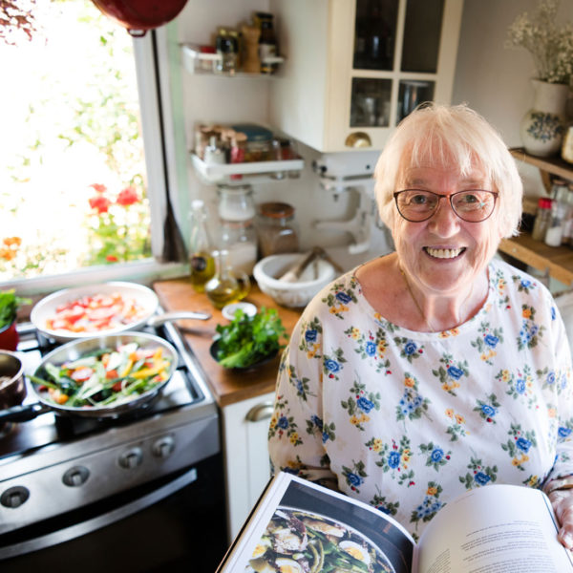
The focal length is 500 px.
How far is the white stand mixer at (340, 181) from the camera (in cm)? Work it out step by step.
Edge pixels: (353, 150), (351, 254)
Physical span: about 34.4 cm
Span in pixels = sqrt((353 - 351)^2 + (254 - 150)^2) = 104 px
Depth = focal length * physical span / span in pixels = 500 * 34.4 / 104 = 165.4 cm
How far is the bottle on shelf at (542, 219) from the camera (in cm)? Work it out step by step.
Edge pixels: (546, 197), (537, 240)
Physical span: about 12.7 cm
Span in pixels = sqrt((546 - 537)^2 + (240 - 197)^2) = 44 px
Depth = focal length * physical span / span in pixels = 500 * 12.7 / 44 = 144.3 cm
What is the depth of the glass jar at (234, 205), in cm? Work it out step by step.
Edge pixels: (217, 206), (254, 206)
Physical span: about 12.7 cm
Span in pixels = 254 - 217 = 37 px
Depth = focal length * physical span / span in pixels = 500 * 12.7 / 37 = 171.6 cm
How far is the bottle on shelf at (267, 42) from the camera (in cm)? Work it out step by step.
Edge pixels: (262, 12), (272, 73)
Physical span: about 19.1 cm
Span in pixels = sqrt((272 - 262)^2 + (73 - 12)^2) = 62 px
Depth = focal length * physical span / span in pixels = 500 * 19.1 / 62 = 154.0 cm
